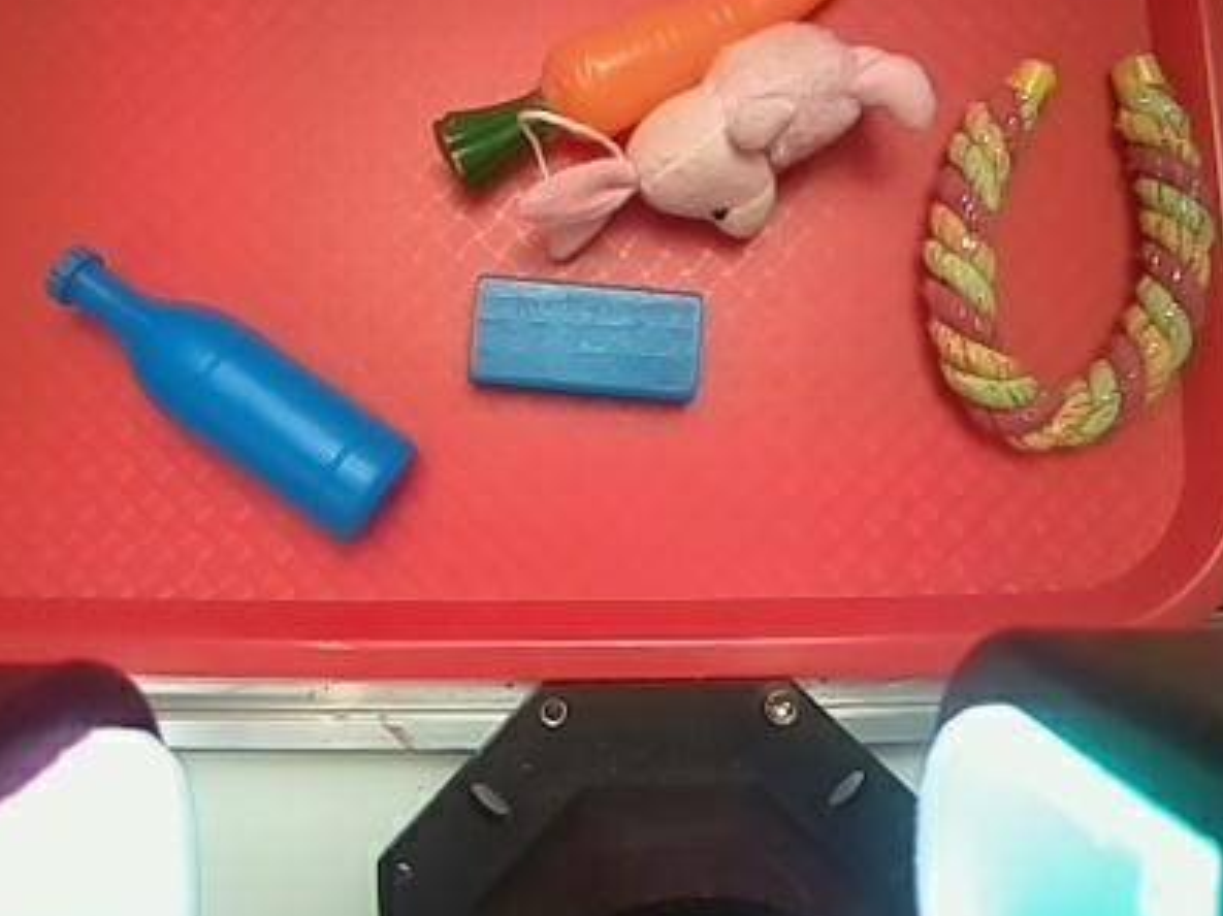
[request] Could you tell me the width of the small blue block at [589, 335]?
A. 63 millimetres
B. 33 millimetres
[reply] B
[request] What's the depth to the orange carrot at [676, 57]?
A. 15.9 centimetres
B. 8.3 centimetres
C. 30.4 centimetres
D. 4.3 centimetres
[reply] C
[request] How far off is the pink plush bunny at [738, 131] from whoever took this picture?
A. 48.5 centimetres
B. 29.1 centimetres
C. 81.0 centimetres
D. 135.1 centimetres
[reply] B
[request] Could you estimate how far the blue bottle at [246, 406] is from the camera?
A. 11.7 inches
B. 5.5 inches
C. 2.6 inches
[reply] A
